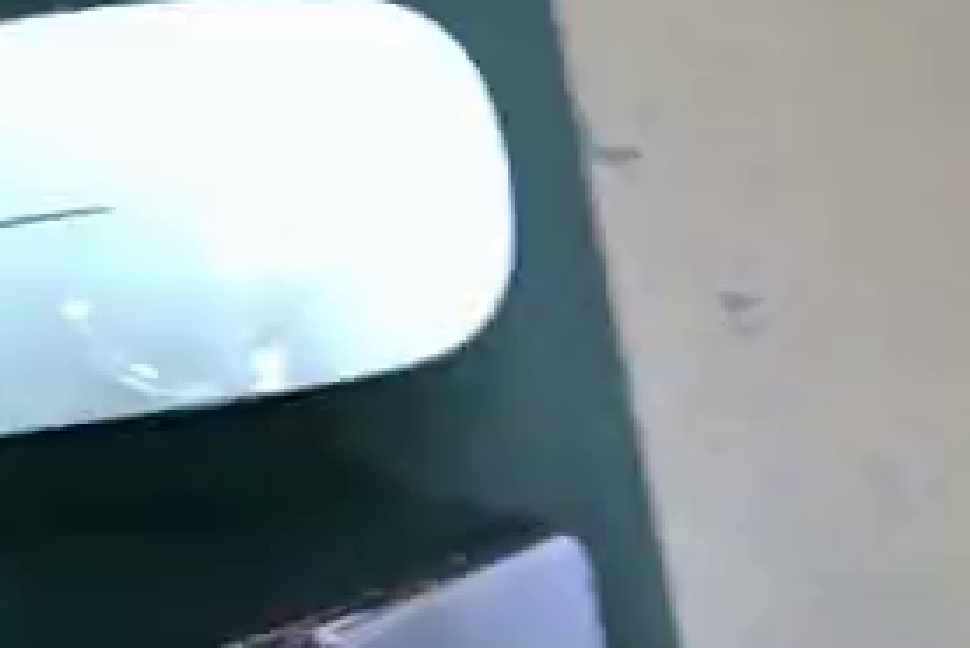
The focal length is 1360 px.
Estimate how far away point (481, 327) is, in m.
0.221
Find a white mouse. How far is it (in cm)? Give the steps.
Pixel: (110, 211)
Opposite edges: (85, 13), (140, 415)
Size in the image = √((140 - 85)² + (415 - 13)²) = 406 px
Actual size ≈ 5.6 cm
Distance from the camera = focal length · actual size / size in the image = 1360 · 5.6 / 406 = 18.8 cm
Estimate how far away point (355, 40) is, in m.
0.194
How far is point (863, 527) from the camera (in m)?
0.233
